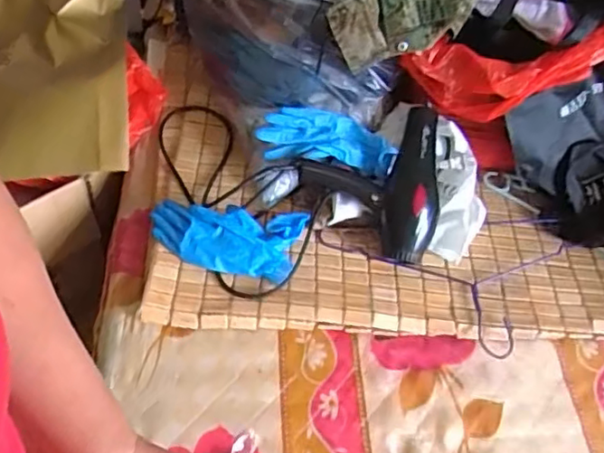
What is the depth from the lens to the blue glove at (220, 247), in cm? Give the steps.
Edges: (150, 219), (303, 233)
Actual span across the line of sight ≈ 22.3 cm
Span in pixels = √((303 - 150)² + (233 - 219)²) = 154 px
Focal length ≈ 590 px
Distance from the camera = focal length × actual span / span in pixels = 590 × 22.3 / 154 = 85.4 cm
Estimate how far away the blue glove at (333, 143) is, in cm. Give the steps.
Edges: (253, 130), (396, 152)
Actual span across the line of sight ≈ 22.1 cm
Span in pixels = √((396 - 253)² + (152 - 130)²) = 145 px
Distance from the camera = focal length × actual span / span in pixels = 590 × 22.1 / 145 = 89.9 cm
